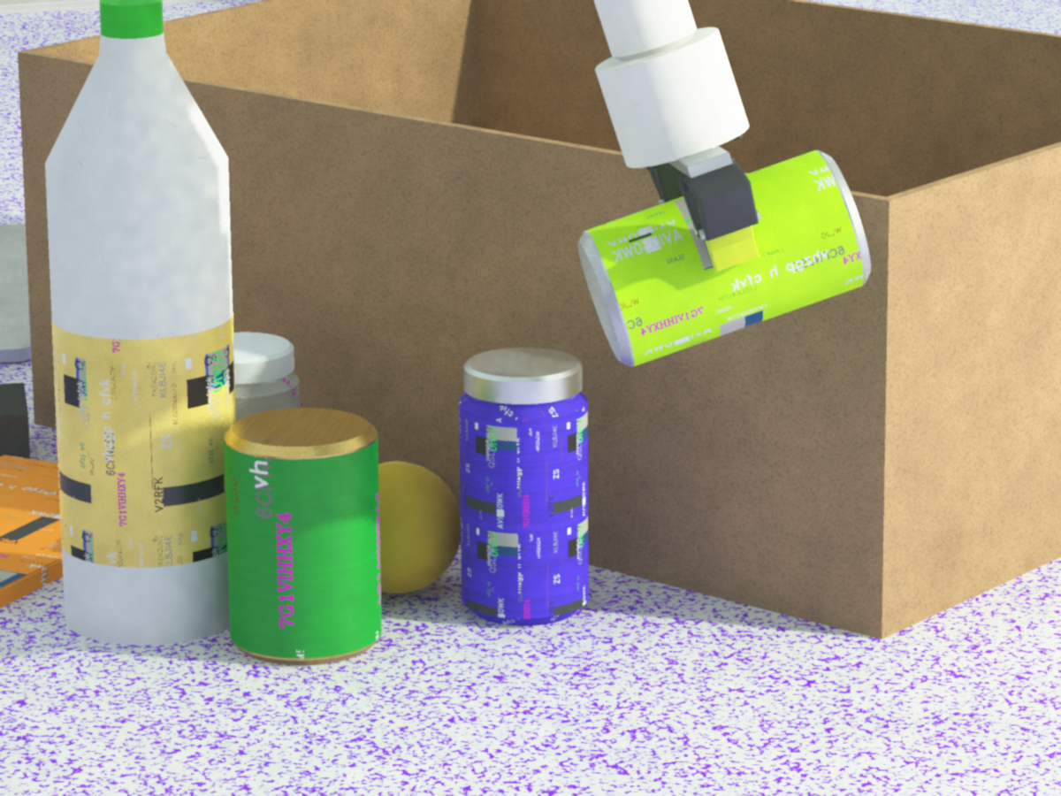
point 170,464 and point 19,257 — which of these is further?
point 19,257

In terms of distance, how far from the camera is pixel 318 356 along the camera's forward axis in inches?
84.17

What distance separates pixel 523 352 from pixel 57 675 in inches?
11.04

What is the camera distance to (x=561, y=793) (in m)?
1.740

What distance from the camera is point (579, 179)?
1.991 m

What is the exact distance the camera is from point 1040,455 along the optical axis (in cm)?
201.6

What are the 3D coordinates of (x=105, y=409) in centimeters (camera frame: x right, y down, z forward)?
(-20.5, 0.5, 190.1)

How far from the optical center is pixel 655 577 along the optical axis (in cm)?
201.7

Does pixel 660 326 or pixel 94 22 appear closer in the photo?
pixel 660 326

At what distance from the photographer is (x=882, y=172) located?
2357 mm

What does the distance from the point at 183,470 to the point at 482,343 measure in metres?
0.214

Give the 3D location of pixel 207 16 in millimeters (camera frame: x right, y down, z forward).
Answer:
(-192, -227, 2345)

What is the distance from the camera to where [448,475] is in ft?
6.872

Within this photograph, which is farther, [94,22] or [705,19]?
[94,22]

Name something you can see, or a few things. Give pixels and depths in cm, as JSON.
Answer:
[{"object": "ball", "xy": [415, 527], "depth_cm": 196.7}]

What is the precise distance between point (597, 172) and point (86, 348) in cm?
27.6

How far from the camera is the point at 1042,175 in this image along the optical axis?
1.971m

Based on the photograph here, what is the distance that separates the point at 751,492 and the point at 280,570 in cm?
24.5
